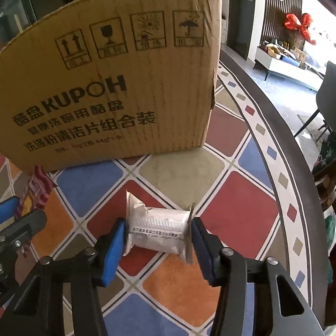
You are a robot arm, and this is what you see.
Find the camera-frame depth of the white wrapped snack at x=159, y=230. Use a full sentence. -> The distance from the camera to the white wrapped snack at x=159, y=230 is 10.5 centimeters.
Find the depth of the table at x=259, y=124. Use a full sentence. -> The distance from the camera to the table at x=259, y=124 is 18.9 centimeters.
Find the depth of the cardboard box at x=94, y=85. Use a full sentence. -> The distance from the camera to the cardboard box at x=94, y=85 is 8.4 centimeters.
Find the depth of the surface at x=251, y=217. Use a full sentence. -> The distance from the camera to the surface at x=251, y=217 is 13.1 centimeters.
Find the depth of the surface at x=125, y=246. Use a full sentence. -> The distance from the camera to the surface at x=125, y=246 is 10.5 centimeters.
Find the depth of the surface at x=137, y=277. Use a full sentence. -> The distance from the camera to the surface at x=137, y=277 is 10.9 centimeters.
